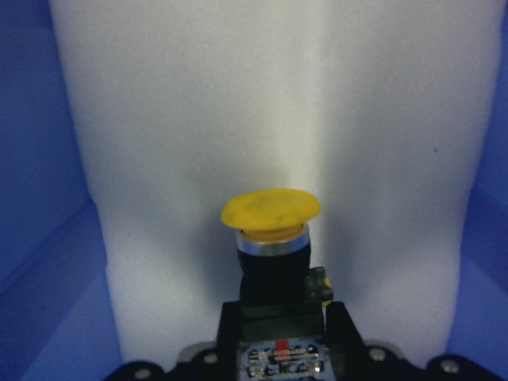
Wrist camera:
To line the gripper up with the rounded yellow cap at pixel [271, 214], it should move 0.01 m to the left and 0.05 m up.
